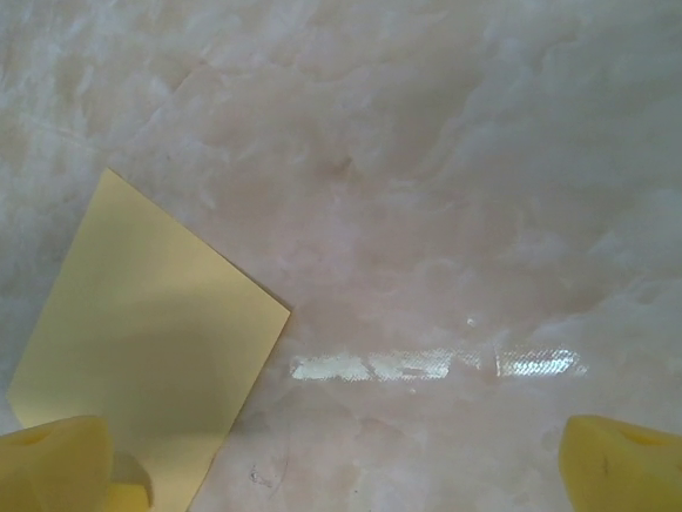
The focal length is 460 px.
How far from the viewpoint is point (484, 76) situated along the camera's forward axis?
0.634ft

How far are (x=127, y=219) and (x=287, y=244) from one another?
12.4cm

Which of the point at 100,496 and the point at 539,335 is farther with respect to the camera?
the point at 539,335

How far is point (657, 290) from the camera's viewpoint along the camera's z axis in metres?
0.153

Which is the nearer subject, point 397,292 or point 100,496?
point 100,496

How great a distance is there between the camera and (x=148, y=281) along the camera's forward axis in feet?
0.878

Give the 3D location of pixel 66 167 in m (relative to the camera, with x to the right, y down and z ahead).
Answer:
(-0.197, -0.064, 0.326)

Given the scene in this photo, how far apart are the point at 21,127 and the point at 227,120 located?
0.222m

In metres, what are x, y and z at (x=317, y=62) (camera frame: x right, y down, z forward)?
(-0.012, -0.098, 0.235)

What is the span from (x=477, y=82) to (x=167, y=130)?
18.5 cm

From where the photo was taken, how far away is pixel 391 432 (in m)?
0.187

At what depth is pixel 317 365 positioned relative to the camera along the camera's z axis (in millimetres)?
208

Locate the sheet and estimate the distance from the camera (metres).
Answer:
(146, 341), 0.261 metres

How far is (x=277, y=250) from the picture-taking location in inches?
8.99

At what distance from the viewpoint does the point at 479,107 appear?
0.192m

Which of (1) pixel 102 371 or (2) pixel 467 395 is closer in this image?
(2) pixel 467 395

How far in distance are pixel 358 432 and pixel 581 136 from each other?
146 millimetres

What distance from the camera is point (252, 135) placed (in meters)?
0.248
